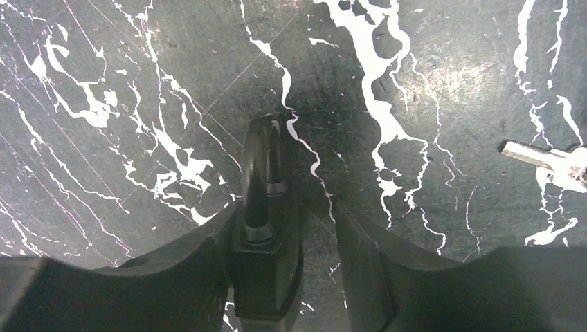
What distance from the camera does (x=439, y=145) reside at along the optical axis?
0.129 m

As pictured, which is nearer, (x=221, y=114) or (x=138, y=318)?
(x=138, y=318)

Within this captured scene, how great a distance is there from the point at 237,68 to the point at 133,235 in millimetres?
129

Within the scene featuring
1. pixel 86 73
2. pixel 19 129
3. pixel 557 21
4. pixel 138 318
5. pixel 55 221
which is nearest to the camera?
pixel 138 318

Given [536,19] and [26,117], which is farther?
[26,117]

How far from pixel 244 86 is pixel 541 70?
0.113 metres

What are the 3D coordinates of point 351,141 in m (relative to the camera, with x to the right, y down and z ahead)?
(0.026, -0.012, 0.133)

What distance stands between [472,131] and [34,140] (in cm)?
21.4

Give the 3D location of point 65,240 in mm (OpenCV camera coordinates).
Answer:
(-152, 47, 197)

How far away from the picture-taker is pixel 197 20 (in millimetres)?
116

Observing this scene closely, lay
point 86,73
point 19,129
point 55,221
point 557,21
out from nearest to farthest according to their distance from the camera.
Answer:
point 557,21 < point 86,73 < point 19,129 < point 55,221

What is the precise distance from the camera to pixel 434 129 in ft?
0.412

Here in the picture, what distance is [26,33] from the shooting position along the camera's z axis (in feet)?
0.421

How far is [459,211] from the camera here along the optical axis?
0.144 m

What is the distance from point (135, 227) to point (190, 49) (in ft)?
0.382

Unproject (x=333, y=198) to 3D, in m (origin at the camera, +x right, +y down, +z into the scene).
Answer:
(0.020, 0.015, 0.150)

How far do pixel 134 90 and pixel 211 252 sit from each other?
0.282ft

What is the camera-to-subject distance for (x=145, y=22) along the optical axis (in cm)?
11.9

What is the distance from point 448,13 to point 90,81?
151 mm

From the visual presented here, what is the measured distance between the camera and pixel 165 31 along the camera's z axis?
0.394ft

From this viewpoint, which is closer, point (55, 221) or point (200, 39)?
point (200, 39)

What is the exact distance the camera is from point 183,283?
76mm

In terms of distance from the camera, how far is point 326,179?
5.72 inches
